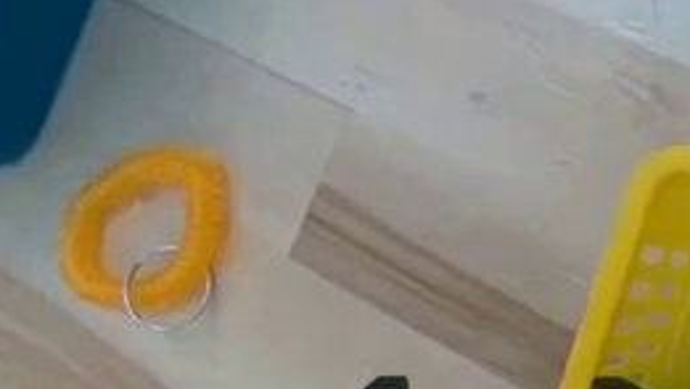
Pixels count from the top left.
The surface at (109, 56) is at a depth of 27cm.
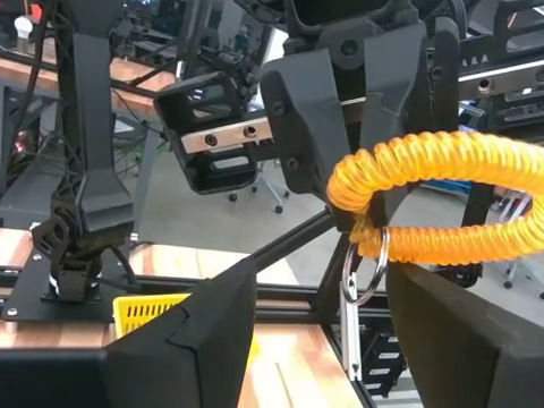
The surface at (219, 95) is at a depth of 18cm.
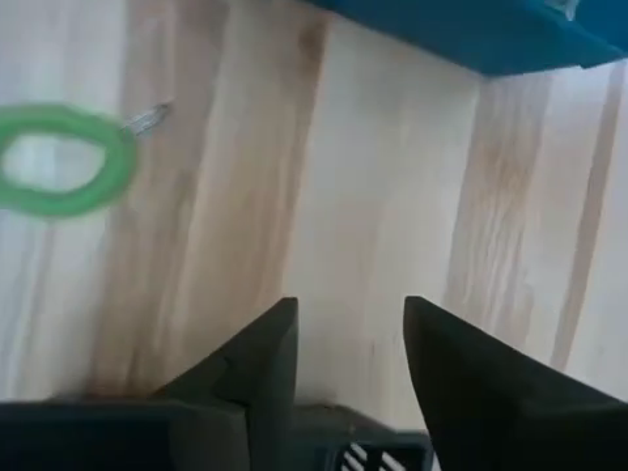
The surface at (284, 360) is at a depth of 8cm.
